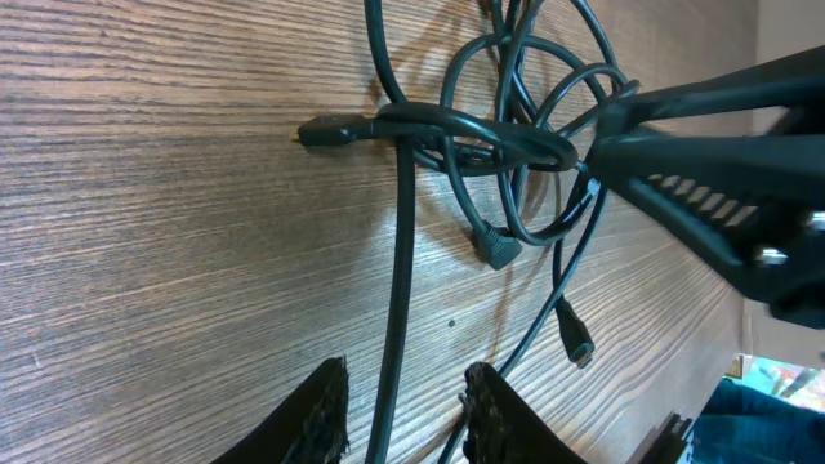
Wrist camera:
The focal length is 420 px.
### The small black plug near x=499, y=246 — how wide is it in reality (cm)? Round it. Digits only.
2

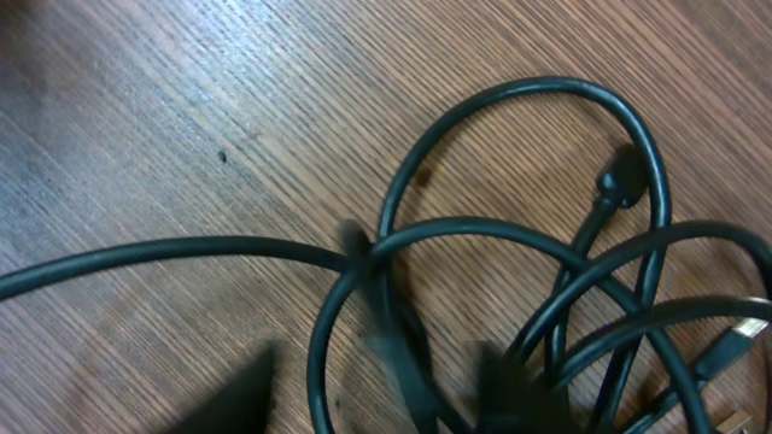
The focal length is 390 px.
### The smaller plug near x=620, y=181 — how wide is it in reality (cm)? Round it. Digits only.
2

